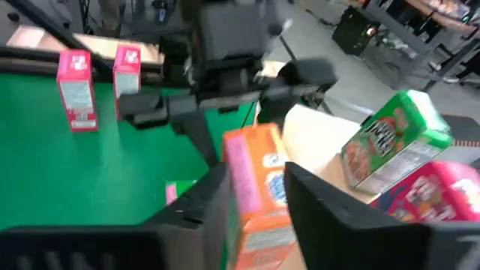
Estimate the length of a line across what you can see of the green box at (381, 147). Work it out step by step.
Physical size: about 12.9 cm
Edges: (345, 173), (435, 111)
Size in pixels = sqrt((435 - 345)^2 + (173 - 111)^2) = 109 px
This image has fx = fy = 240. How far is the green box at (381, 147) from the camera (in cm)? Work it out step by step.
Distance from the camera = focal length * physical size / size in pixels = 240 * 12.9 / 109 = 28.4 cm
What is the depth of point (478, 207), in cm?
18.4
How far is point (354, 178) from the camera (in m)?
0.323
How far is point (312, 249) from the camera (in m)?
0.077
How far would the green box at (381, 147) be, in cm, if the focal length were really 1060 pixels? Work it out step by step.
Distance from the camera = focal length * physical size / size in pixels = 1060 * 12.9 / 109 = 125.4 cm
